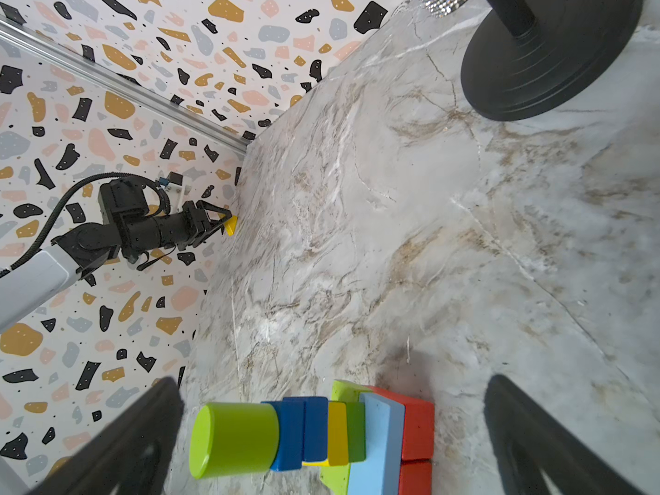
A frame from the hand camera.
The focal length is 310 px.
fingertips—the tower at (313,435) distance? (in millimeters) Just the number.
105
